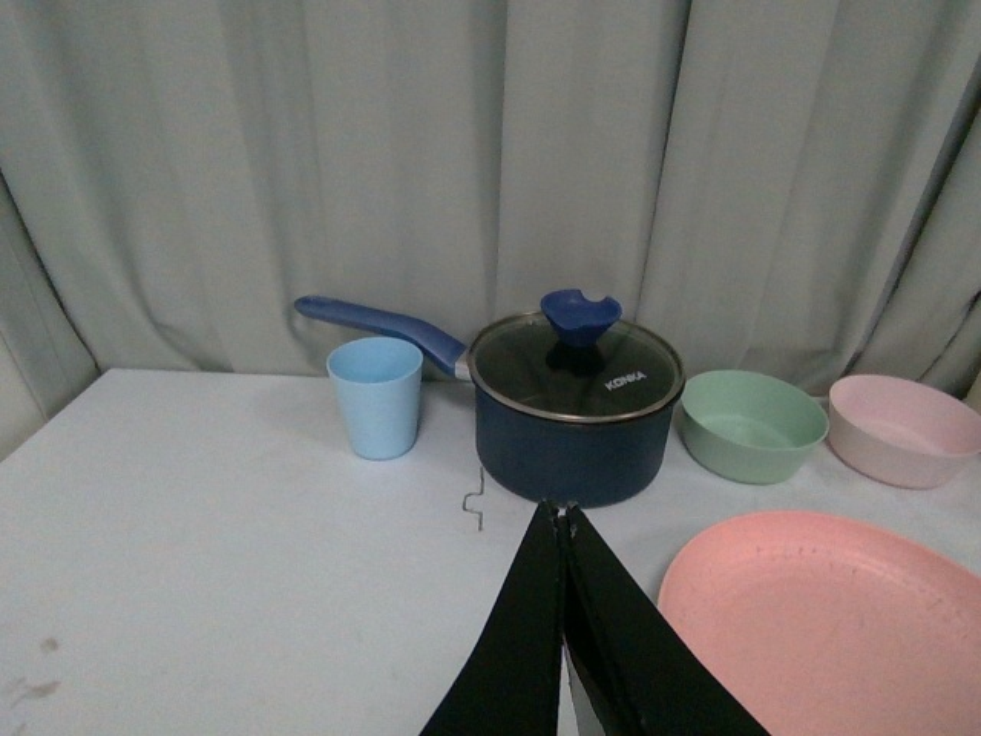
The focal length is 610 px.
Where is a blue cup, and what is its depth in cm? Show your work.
Pixel: (376, 437)
Edge pixels: (374, 338), (374, 459)
Span in the image = 459 - 338 = 121 px
True span ~ 10.3 cm
Depth = focal length * true span / span in the image = 610 * 10.3 / 121 = 51.9 cm
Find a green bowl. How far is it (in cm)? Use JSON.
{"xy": [751, 428], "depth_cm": 56.6}
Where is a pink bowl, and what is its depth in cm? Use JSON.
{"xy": [905, 433], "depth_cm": 56.8}
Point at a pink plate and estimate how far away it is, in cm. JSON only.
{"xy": [839, 627], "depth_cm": 37.6}
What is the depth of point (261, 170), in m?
0.494
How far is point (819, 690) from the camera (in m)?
0.344
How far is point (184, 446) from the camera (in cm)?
53.3
